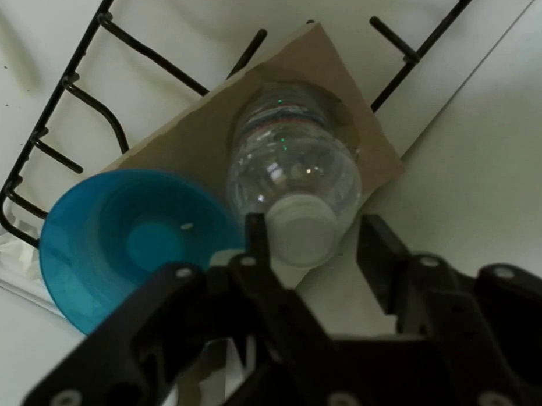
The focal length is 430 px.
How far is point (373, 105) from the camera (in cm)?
36.7
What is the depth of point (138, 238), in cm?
28.3
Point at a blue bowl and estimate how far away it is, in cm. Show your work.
Position in the image: (136, 220)
Opposite edges: (44, 280), (204, 191)
Apparent span = √((204 − 44)² + (280 − 191)²) = 183 px
Actual span ≈ 11.2 cm
Distance = focal length × actual span ÷ apparent span = 430 × 11.2 ÷ 183 = 26.3 cm
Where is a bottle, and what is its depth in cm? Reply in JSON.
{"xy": [294, 178], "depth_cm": 18.8}
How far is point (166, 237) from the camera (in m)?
0.280
